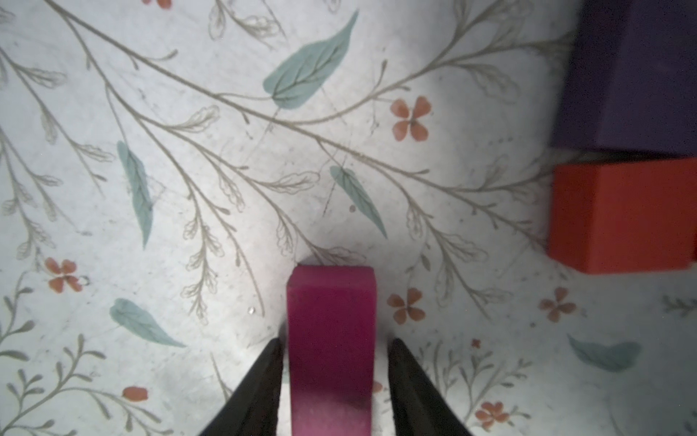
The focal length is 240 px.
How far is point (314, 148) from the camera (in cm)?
8.0
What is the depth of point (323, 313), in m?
0.076
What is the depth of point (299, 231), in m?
0.085
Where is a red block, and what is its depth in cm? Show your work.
Position in the image: (622, 215)
Edge pixels: (619, 162), (625, 272)
Apparent span = sqrt((625 - 619)^2 + (272 - 162)^2) = 110 px
True span ≈ 3.0 cm
Depth = focal length * true span / apparent span = 240 * 3.0 / 110 = 6.5 cm
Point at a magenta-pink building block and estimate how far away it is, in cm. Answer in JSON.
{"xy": [331, 321], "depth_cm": 7.6}
